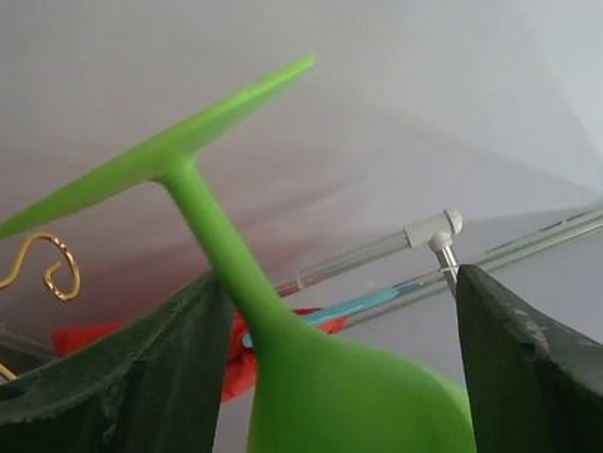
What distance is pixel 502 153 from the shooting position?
0.721 meters

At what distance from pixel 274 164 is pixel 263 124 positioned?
6.2cm

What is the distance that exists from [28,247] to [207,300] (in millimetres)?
541

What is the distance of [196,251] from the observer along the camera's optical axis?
69.8cm

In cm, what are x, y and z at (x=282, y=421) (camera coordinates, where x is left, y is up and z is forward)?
(0.4, -4.3, 13.1)

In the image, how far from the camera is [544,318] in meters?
0.102

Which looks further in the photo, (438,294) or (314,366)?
(438,294)

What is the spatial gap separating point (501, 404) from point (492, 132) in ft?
2.054

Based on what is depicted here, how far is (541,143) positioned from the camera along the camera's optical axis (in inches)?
28.68

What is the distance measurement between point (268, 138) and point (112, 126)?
0.472ft

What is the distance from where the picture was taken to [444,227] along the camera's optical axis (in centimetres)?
62.0

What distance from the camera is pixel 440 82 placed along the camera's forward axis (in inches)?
22.54

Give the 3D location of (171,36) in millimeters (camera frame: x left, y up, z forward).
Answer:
(99, 146, 446)

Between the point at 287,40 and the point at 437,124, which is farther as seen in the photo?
the point at 437,124

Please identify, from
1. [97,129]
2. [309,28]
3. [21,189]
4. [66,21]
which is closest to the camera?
[66,21]

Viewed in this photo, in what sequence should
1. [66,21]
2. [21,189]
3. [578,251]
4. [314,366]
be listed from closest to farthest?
[314,366] < [66,21] < [21,189] < [578,251]

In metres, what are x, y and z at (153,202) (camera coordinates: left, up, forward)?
(0.149, 0.025, 0.601)

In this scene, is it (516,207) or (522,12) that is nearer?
(522,12)

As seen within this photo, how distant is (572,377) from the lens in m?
0.075

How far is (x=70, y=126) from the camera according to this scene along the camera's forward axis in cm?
49.3

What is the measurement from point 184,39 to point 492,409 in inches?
16.12

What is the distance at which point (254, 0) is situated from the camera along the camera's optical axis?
1.436 feet

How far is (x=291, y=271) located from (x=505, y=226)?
14.29 inches
